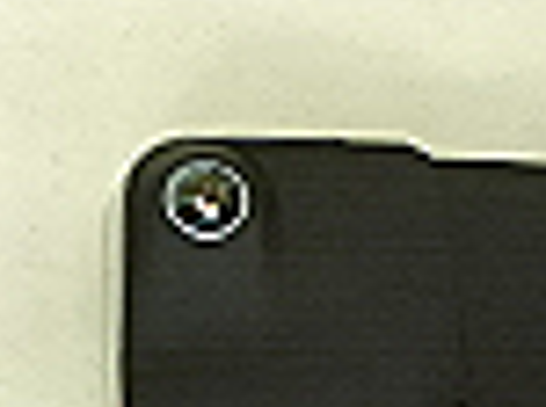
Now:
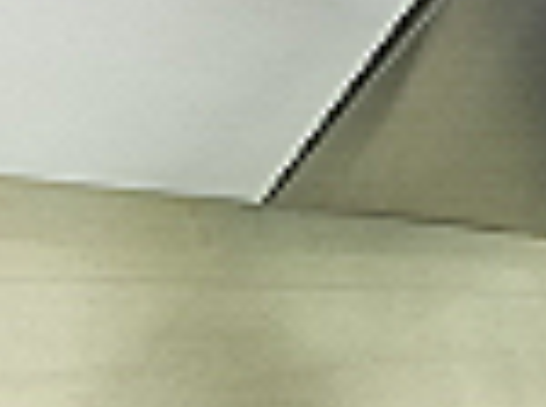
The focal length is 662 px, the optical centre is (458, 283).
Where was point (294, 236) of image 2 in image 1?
out of view
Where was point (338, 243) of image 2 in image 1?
out of view
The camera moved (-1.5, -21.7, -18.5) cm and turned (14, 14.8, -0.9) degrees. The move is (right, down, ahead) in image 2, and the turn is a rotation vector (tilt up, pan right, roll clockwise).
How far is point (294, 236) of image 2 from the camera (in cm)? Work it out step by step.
Same point in image 1: out of view, so can't triangulate
Estimated depth ≈ 112.8 cm
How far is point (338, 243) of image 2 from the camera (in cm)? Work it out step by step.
Same point in image 1: out of view, so can't triangulate
Estimated depth ≈ 117.7 cm
